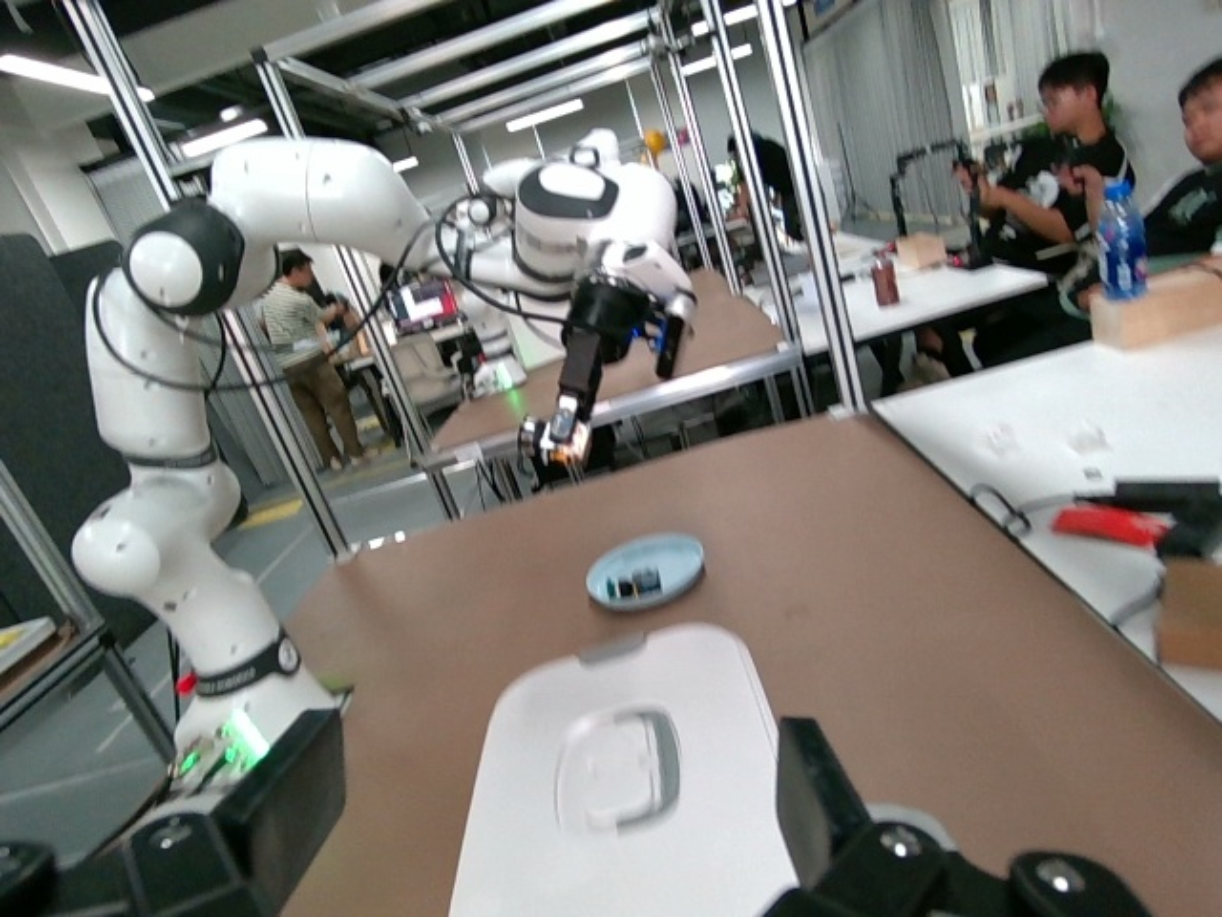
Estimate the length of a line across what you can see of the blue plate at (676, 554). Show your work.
Real span ≈ 18.1 cm
Edges: (586, 587), (703, 558)
Span in pixels = √((703 − 586)² + (587 − 558)²) = 121 px
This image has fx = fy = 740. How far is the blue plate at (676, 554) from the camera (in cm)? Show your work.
Distance from the camera = focal length × real span / span in pixels = 740 × 18.1 / 121 = 110.7 cm
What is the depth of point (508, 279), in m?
0.872
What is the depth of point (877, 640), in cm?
83.3
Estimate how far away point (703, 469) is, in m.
1.475
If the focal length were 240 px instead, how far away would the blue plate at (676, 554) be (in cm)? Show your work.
Distance from the camera = focal length × real span / span in pixels = 240 × 18.1 / 121 = 35.9 cm
